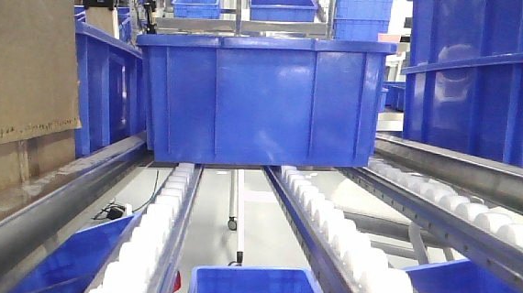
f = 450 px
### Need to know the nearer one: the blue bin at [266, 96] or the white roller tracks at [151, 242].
the white roller tracks

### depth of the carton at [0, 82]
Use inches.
14.2 in

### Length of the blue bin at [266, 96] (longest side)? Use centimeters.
33.9 cm

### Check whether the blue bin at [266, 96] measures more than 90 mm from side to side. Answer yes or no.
yes

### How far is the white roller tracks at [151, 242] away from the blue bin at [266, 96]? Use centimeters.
37.9 cm

